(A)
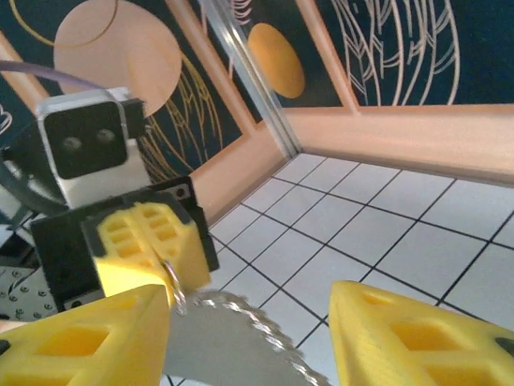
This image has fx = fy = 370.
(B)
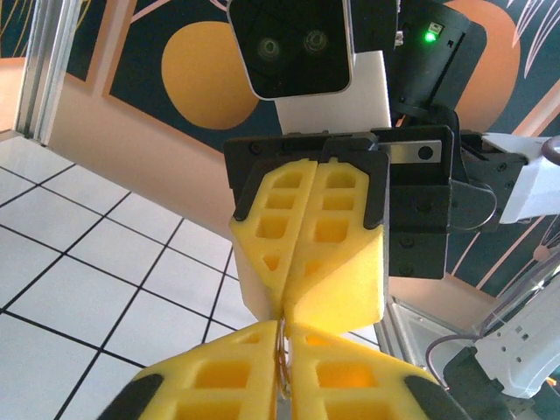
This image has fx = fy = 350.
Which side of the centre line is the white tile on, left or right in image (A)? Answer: right
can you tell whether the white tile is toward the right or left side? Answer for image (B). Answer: left
